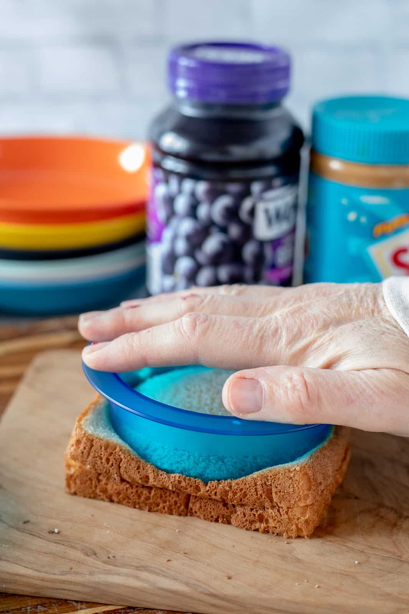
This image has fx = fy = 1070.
nearer the camera? the purple jar lid @ <229, 73> or the round sandwich cutter rim @ <178, 414>
Answer:
the round sandwich cutter rim
How do the slice of bread @ <198, 499> and the jelly jar @ <224, 169> compare, which is closer to the camera?
Answer:
the slice of bread
How far does the camera sit from the blue plastic sandwich cutter @ <199, 431>?
Answer:
451 millimeters
From the viewpoint of this shot, is the point at <160, 4> under 950 millimeters away?
Answer:
yes
In this photo, does the point at <226, 509> lie less than 900 millimeters from the point the shot was taken from?
Answer:
yes
the depth at the point at <178, 141>?
Answer:
609 millimeters
Now find how far the jelly jar @ <224, 169> is from the purple jar lid @ <229, 73>.
Answer:
53 millimeters
distance the round sandwich cutter rim @ <178, 414> and the slice of bread @ <198, 499>
Answer:
45 millimeters
